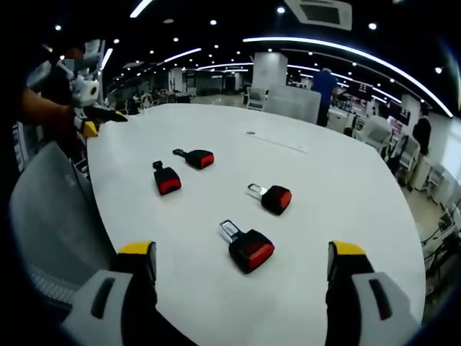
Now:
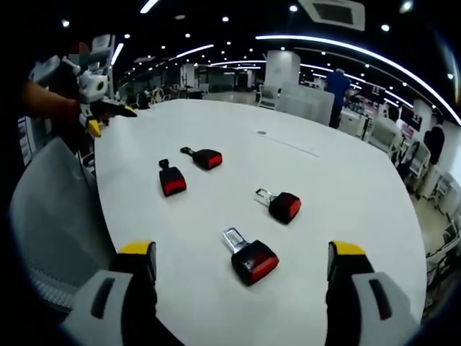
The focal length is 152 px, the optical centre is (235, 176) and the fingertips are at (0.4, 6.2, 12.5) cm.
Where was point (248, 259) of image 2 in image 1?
[245, 248]
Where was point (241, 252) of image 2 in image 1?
[237, 241]
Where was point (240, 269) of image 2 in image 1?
[237, 257]
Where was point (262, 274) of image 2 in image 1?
[259, 261]
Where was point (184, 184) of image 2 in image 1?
[178, 183]
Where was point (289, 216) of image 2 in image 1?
[281, 207]
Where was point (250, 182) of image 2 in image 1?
[242, 178]
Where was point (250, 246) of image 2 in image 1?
[245, 236]
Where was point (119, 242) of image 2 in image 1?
[118, 243]
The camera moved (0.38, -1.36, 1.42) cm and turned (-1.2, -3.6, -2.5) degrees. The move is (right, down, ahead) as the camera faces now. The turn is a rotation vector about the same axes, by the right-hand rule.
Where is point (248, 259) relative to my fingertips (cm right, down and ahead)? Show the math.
Match in image 1: (245, 248)
Lens distortion: too large to triangulate
Depth ≈ 16.3 cm
Right of the camera ≈ 1.5 cm
Down from the camera ≈ 10.1 cm
Offset = (right, down, depth) - fingertips = (1.5, 10.1, 16.3) - (0.4, 6.2, 12.5) = (1.1, 3.9, 3.8) cm
Between the fingers? no
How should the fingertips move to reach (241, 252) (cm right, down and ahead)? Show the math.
Match in image 1: (237, 241)
Lens distortion: too large to triangulate
Depth ≈ 17.3 cm
Right of the camera ≈ 0.7 cm
Down from the camera ≈ 9.5 cm
Offset = (right, down, depth) - fingertips = (0.7, 9.5, 17.3) - (0.4, 6.2, 12.5) = (0.3, 3.3, 4.8) cm
Between the fingers? no
